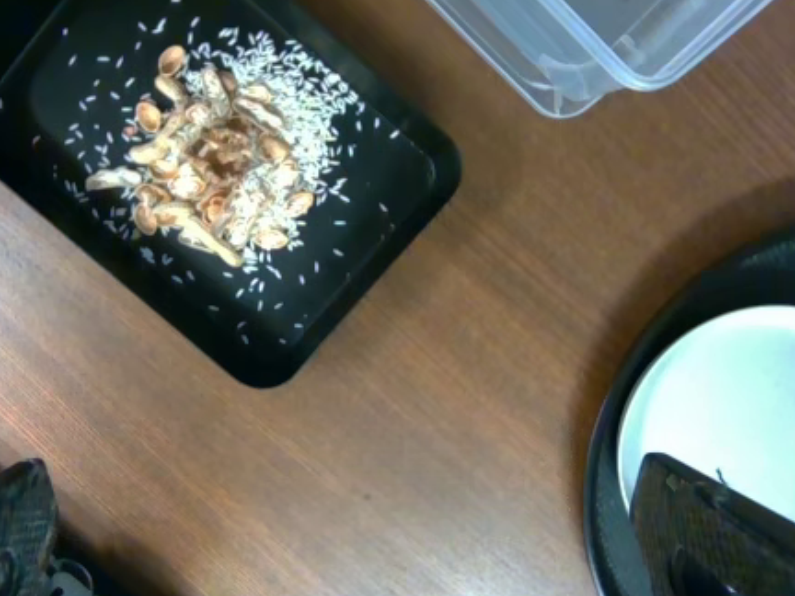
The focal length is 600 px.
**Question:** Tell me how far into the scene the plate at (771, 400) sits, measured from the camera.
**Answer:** 0.385 m

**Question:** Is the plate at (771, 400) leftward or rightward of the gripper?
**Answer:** right

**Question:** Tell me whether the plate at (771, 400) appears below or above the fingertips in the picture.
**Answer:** above

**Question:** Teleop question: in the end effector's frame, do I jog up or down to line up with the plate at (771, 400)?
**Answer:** down

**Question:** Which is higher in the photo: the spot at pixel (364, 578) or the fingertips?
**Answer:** the fingertips

